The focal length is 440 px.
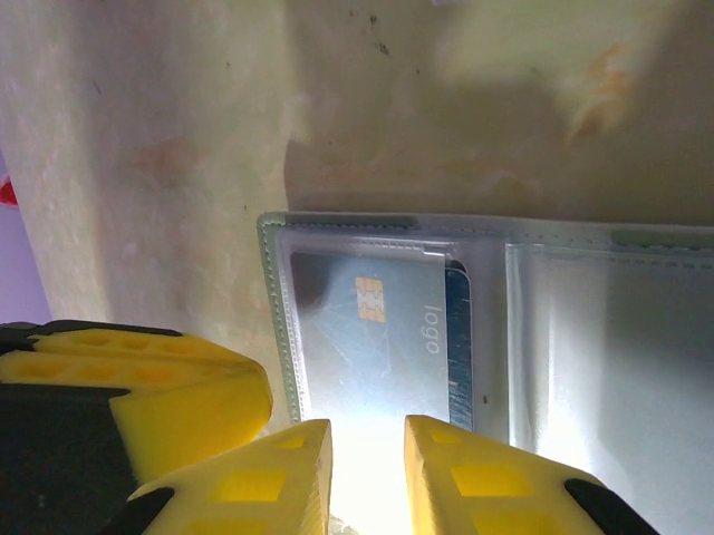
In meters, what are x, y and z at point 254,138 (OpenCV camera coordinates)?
(-0.035, -0.043, 0.143)

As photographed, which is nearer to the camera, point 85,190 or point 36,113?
point 85,190

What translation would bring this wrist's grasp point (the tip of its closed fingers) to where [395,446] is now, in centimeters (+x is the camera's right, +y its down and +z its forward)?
(0.8, 1.3, 2.8)

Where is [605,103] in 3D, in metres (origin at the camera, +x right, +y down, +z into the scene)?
(0.042, -0.028, 0.073)

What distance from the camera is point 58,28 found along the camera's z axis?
24.0cm

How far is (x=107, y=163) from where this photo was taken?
242 mm

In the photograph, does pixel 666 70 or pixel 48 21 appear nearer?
pixel 666 70

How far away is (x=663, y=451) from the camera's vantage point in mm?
74

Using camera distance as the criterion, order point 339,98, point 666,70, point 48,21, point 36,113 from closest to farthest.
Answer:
point 666,70, point 339,98, point 48,21, point 36,113

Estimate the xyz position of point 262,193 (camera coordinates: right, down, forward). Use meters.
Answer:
(-0.033, -0.025, 0.147)

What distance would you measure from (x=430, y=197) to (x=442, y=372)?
41mm

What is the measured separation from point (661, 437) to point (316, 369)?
8.9 centimetres

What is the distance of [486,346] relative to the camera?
0.090m

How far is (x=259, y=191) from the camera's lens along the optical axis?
0.488 feet

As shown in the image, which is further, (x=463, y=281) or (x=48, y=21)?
(x=48, y=21)

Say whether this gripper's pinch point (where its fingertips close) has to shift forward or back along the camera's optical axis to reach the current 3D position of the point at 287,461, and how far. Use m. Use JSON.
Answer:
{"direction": "back", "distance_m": 0.022}

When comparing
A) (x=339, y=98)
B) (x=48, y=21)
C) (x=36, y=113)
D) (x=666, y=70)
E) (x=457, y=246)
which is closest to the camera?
(x=666, y=70)

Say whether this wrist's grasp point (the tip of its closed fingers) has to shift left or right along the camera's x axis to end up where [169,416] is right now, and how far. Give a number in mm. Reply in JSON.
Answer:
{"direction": "left", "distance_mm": 45}

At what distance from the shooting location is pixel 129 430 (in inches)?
3.62

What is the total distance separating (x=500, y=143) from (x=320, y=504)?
0.251ft

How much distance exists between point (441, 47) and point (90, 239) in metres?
0.295

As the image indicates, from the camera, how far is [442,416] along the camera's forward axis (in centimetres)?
10.3

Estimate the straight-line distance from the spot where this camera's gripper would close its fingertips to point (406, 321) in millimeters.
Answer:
27

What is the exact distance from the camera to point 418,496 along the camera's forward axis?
0.244ft

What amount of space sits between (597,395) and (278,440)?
0.059 meters

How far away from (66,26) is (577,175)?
274mm

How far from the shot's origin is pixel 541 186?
0.084m
